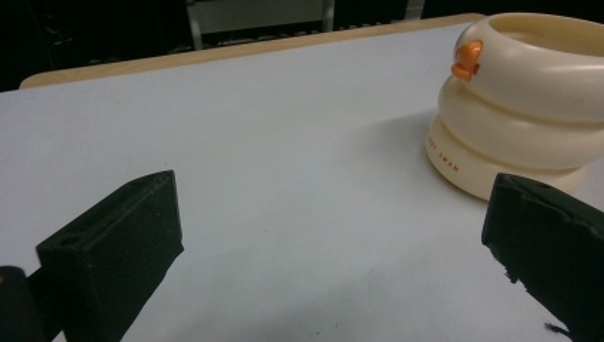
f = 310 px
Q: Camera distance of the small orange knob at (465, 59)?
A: Estimated at 177 mm.
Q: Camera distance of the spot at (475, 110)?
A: Estimated at 184 mm.
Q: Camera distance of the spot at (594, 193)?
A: Estimated at 219 mm.
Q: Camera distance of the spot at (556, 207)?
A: Estimated at 66 mm.
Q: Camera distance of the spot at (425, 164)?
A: Estimated at 240 mm.
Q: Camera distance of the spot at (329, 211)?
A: Estimated at 203 mm.
